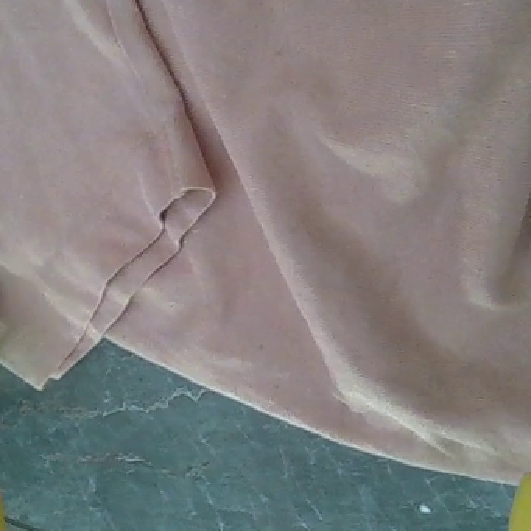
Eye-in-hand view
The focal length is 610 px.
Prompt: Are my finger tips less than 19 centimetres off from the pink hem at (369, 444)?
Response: Yes.

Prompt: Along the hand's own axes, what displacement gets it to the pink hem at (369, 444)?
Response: 3.6 centimetres right; 5.9 centimetres down; 8.0 centimetres forward.

